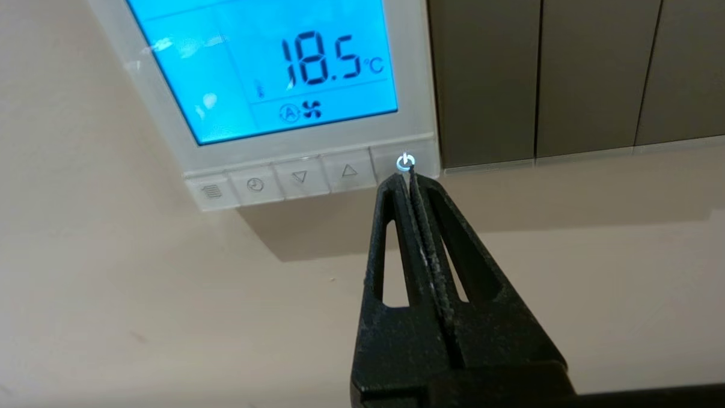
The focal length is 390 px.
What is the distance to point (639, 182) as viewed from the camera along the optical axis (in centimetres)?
14.0

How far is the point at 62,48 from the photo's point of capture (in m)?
0.120

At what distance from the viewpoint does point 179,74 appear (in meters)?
0.106

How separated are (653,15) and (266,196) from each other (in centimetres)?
11.7

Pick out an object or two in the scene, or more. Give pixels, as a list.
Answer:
- lit power symbol [405,163]

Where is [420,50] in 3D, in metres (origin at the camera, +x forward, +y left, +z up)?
(0.100, -0.015, 0.039)

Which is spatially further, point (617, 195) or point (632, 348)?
point (632, 348)

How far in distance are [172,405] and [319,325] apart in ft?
0.443

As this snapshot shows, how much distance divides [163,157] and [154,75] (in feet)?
0.138

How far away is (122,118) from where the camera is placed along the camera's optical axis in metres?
0.132

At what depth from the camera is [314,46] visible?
101 mm

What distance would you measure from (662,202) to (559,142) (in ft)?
0.213

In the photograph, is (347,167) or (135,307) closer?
(347,167)

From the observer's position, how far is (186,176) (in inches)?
4.89

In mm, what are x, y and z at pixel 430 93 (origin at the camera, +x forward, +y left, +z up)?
(107, -19, 30)

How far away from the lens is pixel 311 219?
0.155 metres

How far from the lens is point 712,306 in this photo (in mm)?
176

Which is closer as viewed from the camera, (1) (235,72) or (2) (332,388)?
(1) (235,72)
